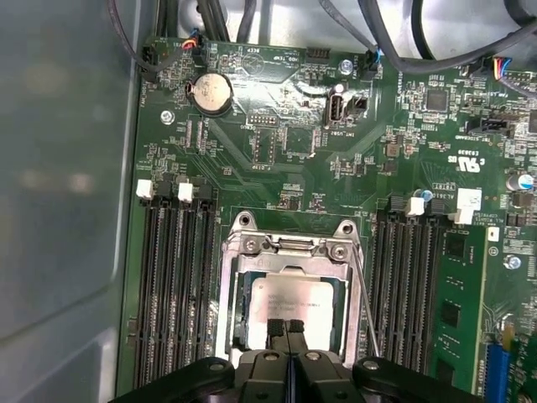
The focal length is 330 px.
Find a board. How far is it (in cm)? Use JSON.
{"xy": [271, 159], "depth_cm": 18.1}
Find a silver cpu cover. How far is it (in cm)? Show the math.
Location: (294, 260)
Endpoints: (220, 285), (360, 294)
Apparent span = sqrt((360 - 220)**2 + (294 - 285)**2) = 140 px
Actual span ~ 7.6 cm
Depth = focal length * actual span / apparent span = 330 * 7.6 / 140 = 17.9 cm
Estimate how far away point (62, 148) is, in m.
0.122
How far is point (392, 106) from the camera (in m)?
0.182
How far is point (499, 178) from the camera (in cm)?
18.2
